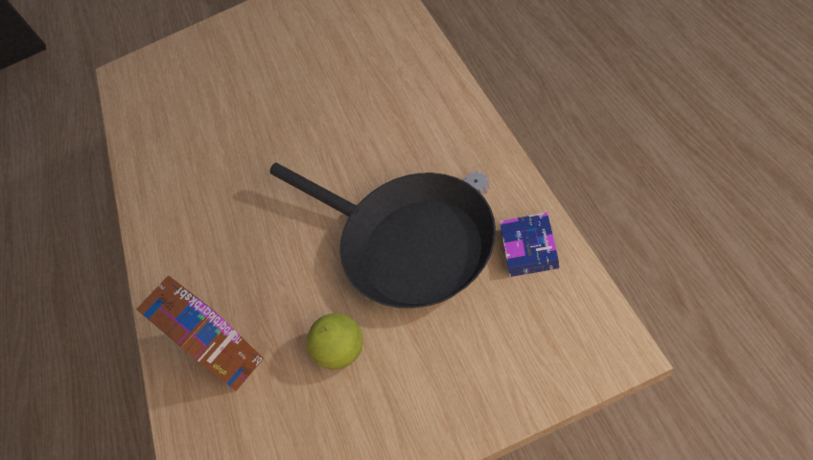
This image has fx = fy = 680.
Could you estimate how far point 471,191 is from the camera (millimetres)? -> Approximately 1056 millimetres.
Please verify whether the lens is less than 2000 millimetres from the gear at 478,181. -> Yes.
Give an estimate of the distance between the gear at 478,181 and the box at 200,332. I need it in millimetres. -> Approximately 480 millimetres.
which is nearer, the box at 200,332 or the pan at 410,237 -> The box.
